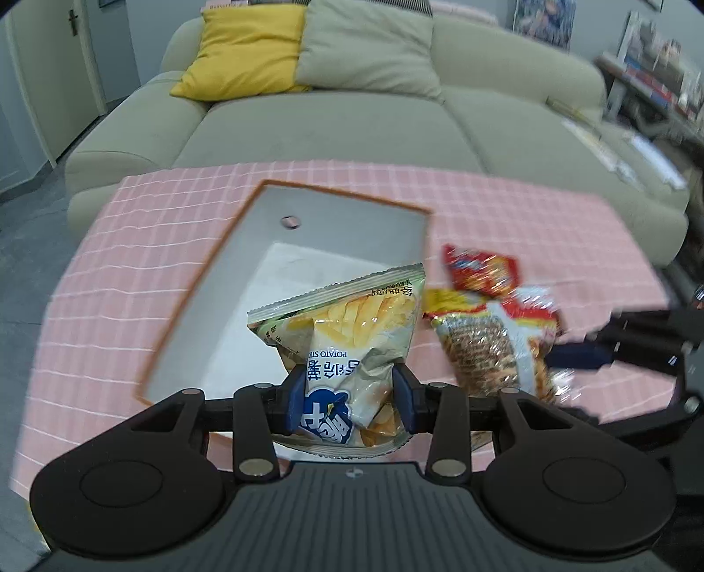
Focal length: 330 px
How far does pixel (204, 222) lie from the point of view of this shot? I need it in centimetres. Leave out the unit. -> 49.2
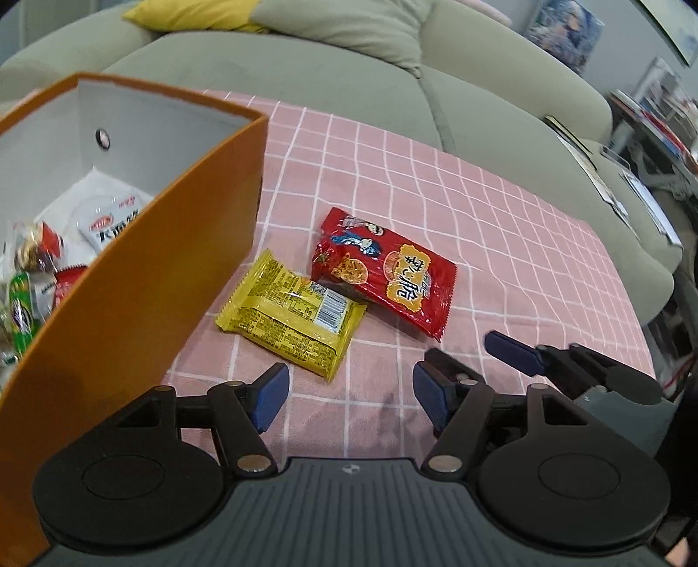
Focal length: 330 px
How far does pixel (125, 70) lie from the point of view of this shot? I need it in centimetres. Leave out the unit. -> 40.2
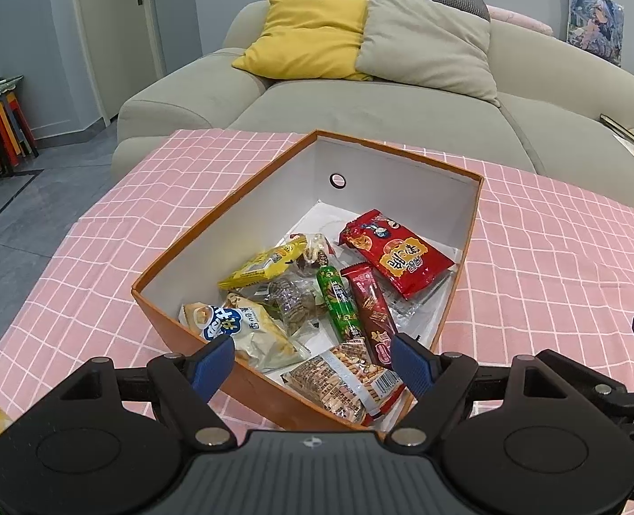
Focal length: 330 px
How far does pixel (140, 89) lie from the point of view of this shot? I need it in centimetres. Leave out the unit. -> 220.0
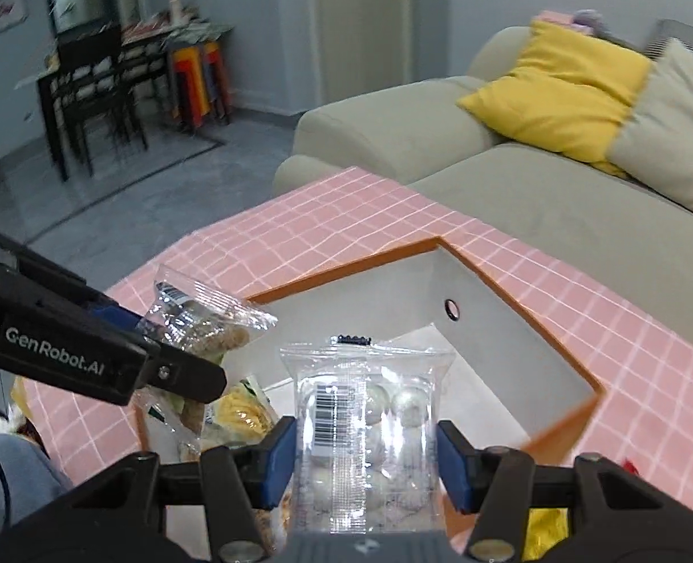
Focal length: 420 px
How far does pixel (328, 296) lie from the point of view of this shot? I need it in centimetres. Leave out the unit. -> 37.7
